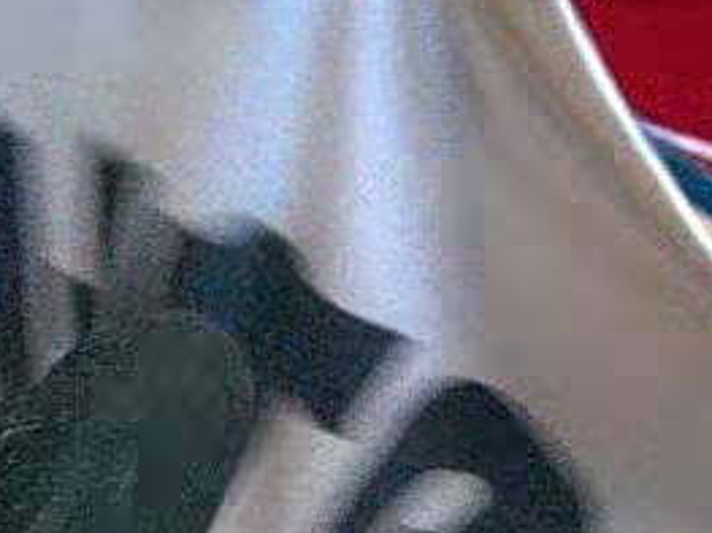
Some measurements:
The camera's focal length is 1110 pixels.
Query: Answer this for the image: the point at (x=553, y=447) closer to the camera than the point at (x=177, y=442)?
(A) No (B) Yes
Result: (A) No
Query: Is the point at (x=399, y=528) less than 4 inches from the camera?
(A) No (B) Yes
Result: (A) No
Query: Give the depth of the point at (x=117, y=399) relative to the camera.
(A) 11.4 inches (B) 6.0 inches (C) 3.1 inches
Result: (C) 3.1 inches
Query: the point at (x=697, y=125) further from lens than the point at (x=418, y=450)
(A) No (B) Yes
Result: (B) Yes
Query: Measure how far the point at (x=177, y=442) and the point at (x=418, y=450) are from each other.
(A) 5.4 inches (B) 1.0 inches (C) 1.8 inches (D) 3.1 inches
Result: (A) 5.4 inches
